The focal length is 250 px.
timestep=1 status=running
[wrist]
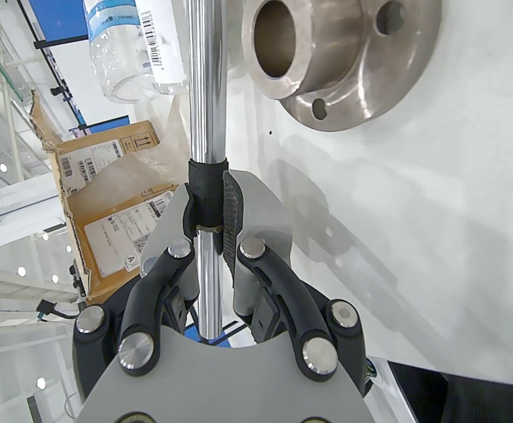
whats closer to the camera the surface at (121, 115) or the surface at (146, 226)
the surface at (146, 226)

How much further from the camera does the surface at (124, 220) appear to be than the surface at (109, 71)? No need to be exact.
approx. 17 cm

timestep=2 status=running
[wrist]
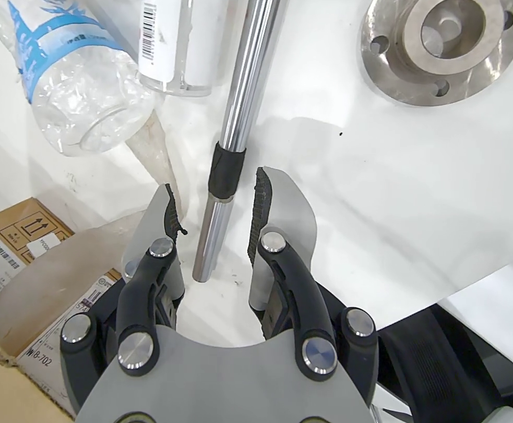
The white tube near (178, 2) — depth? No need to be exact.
approx. 9 cm

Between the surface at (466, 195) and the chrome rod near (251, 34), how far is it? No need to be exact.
approx. 13 cm

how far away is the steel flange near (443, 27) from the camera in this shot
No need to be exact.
approx. 9 cm

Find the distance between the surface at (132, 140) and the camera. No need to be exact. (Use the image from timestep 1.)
approx. 38 cm

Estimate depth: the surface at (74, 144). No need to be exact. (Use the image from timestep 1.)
approx. 35 cm

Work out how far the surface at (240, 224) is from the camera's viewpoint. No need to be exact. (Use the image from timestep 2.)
approx. 18 cm

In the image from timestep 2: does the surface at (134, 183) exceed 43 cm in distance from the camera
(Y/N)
N

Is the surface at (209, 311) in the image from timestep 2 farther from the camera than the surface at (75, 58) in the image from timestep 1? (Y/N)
N

